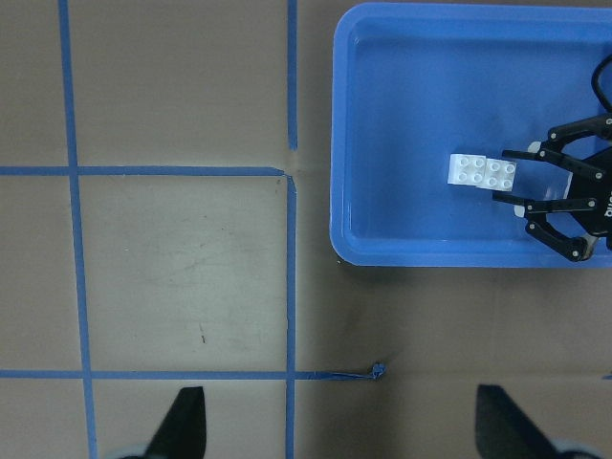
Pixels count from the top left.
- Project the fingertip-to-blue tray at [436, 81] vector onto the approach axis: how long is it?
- Counting only the direction the gripper points, the blue tray at [436, 81] is ahead of the jaw tips by 337 mm.
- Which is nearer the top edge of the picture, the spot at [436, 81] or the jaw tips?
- The spot at [436, 81] is closer to the top edge than the jaw tips.
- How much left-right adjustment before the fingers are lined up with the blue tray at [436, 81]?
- With respect to the gripper tips, the lateral displacement of the blue tray at [436, 81] is 125 mm right.
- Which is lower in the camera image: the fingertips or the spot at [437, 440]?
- In the camera image, the spot at [437, 440] appears lower than the fingertips.
